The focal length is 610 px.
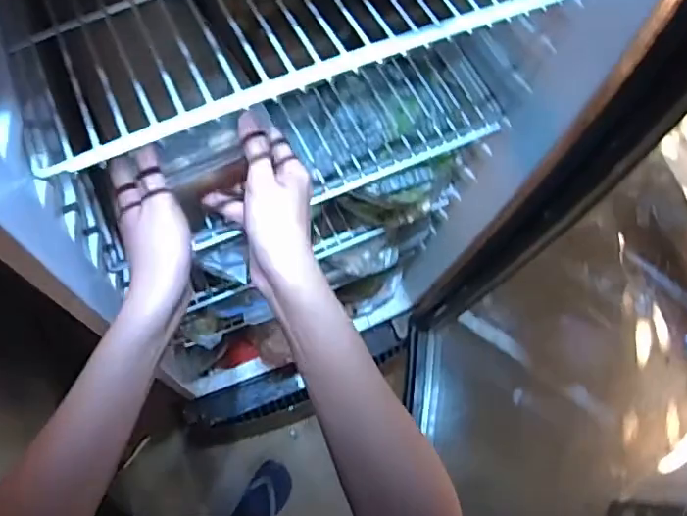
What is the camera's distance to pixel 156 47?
390 mm

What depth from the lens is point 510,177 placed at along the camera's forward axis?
718 millimetres

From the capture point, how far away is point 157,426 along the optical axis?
4.691ft

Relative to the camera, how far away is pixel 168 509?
4.519ft

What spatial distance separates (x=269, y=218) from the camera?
0.448 meters

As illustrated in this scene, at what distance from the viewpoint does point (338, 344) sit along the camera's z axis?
440 millimetres

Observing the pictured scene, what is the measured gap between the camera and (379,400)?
1.436 ft

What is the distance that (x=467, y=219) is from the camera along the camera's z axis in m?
0.876

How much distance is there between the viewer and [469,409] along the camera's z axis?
4.104 feet
